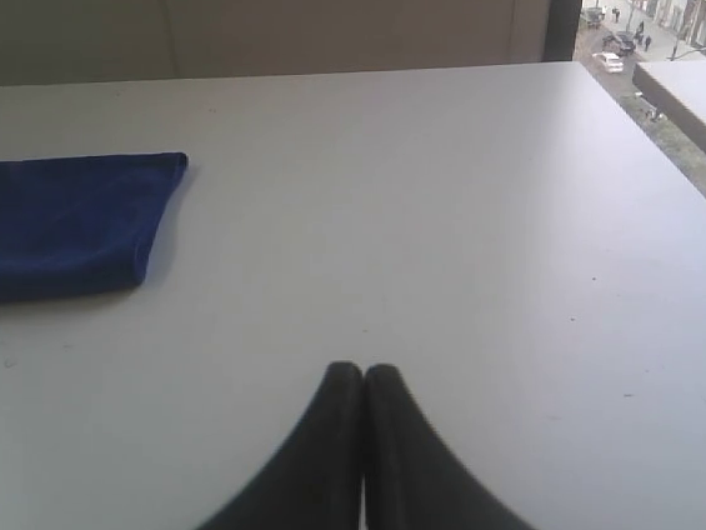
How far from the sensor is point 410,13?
3.170 feet

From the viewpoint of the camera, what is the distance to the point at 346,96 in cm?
63.9

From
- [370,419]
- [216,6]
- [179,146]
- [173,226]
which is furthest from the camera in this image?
[216,6]

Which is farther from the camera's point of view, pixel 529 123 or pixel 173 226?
pixel 529 123

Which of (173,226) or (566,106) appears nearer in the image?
(173,226)

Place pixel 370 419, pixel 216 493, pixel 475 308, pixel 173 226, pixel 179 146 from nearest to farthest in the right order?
pixel 370 419, pixel 216 493, pixel 475 308, pixel 173 226, pixel 179 146

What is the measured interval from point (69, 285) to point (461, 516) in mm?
377

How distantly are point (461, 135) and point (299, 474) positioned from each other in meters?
0.51

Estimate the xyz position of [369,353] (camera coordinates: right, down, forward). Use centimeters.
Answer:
(0.9, 5.0, 34.8)

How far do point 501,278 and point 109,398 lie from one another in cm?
24.1

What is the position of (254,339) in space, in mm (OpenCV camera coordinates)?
(-57, 43, 361)

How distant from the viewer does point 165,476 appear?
29.2 centimetres

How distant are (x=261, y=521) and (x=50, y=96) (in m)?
0.71

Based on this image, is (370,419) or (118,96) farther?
(118,96)

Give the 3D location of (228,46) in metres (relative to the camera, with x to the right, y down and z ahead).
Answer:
(-0.190, -0.332, 0.935)

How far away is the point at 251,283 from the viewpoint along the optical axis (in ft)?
1.32

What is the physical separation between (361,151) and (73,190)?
0.774 feet

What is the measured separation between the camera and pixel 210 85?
678 millimetres

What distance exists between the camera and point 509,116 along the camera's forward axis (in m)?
0.58

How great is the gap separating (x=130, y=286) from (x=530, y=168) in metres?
0.32

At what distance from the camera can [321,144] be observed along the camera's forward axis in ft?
1.82

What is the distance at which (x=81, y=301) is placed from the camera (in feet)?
1.29

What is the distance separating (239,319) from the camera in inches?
14.77
